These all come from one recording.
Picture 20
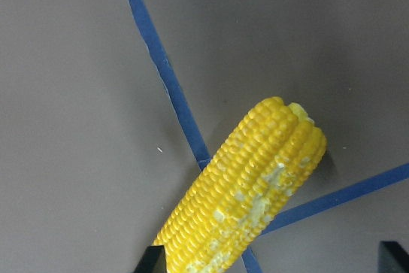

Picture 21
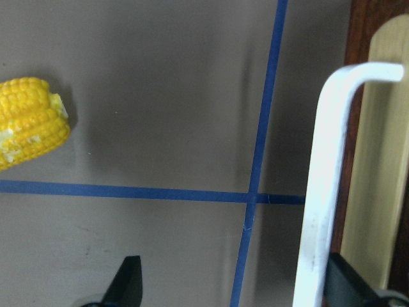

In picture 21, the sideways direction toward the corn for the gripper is left.
